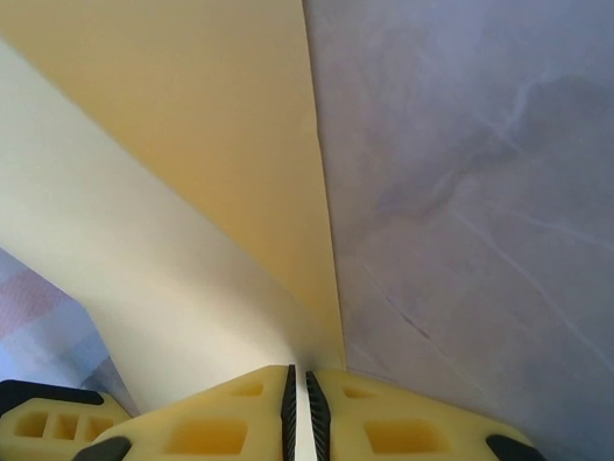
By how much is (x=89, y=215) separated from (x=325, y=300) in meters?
0.086

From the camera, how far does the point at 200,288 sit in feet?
0.350

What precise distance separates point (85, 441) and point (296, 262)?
0.140 m

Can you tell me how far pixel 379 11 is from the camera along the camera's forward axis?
5.1 centimetres

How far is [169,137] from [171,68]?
1.4cm

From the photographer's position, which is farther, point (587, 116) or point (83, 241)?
point (83, 241)

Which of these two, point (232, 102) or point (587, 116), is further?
point (232, 102)

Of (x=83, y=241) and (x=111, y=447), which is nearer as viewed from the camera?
(x=111, y=447)

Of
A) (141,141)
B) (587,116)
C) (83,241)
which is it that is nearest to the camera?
(587,116)

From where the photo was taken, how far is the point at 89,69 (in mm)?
96

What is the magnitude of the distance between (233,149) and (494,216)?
0.044 m

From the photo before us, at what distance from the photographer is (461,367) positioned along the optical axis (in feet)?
0.225

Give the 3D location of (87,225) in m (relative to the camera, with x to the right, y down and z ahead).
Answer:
(-0.066, -0.001, 0.136)

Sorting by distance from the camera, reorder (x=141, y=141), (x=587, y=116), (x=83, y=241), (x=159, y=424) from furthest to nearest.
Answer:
(x=83, y=241) → (x=141, y=141) → (x=159, y=424) → (x=587, y=116)

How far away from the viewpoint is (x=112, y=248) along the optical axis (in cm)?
13.0

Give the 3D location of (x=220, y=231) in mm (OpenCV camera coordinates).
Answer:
(-17, 0, 91)

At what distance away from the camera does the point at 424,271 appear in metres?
0.065

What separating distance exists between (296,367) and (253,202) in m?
0.038

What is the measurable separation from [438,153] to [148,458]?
0.174 ft

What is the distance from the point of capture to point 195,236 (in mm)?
98

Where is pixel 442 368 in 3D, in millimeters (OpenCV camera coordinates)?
(21, 21, 71)

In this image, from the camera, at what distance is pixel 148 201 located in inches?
4.12

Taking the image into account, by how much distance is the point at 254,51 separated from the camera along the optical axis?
65 mm
